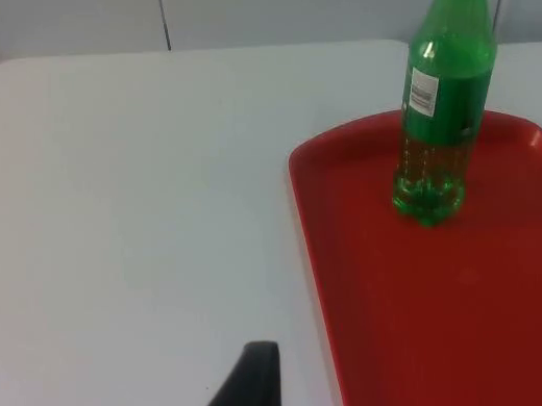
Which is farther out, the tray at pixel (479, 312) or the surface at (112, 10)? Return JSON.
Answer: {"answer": "surface at (112, 10)"}
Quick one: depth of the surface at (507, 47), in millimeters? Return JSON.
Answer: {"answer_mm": 758}
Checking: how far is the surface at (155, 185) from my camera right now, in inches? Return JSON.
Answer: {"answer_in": 23.7}
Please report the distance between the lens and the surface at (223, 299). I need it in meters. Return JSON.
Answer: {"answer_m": 0.506}
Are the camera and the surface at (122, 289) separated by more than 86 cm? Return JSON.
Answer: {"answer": false}
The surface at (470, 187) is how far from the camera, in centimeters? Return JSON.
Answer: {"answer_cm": 58.5}
